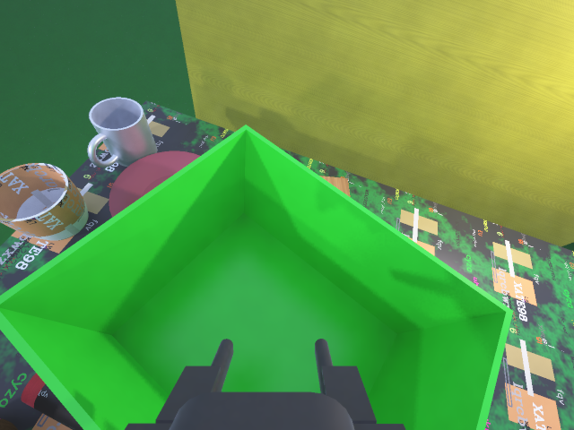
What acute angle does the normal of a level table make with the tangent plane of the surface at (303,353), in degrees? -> Around 90°.
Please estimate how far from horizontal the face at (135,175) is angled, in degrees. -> Around 28°.
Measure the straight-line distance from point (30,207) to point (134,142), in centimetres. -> Around 16.4 cm.
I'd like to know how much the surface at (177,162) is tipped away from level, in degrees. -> Around 27°.
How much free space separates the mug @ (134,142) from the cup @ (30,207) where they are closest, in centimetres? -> Around 4.2 cm.
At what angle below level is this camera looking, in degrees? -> Around 59°.
